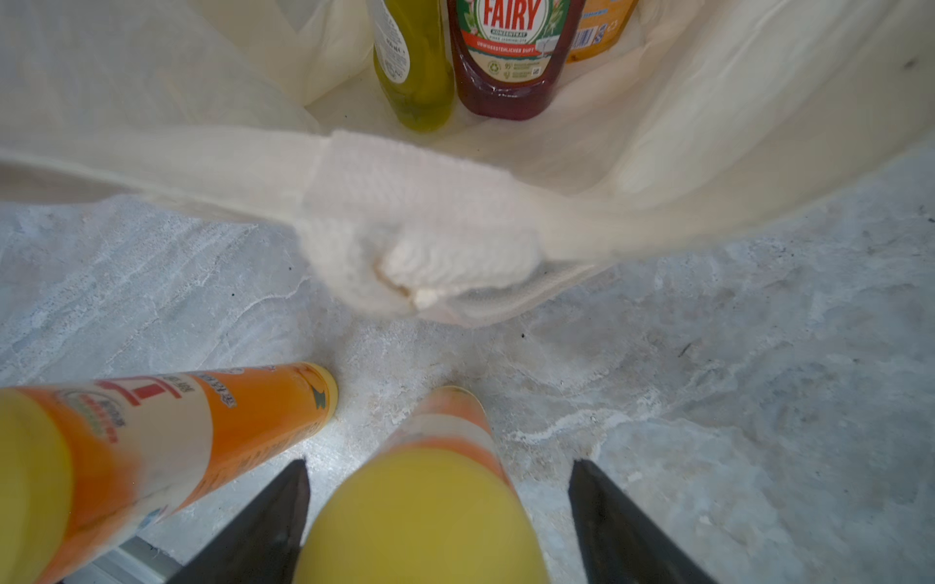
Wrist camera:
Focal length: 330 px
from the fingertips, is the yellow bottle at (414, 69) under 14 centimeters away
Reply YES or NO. NO
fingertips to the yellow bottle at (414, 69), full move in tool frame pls left by 2.6 centimeters / up by 11.6 centimeters / forward by 21.5 centimeters
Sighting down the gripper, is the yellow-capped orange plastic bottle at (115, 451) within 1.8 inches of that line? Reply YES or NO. NO
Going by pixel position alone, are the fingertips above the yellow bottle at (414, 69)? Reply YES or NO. NO
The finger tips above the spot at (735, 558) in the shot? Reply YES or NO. YES
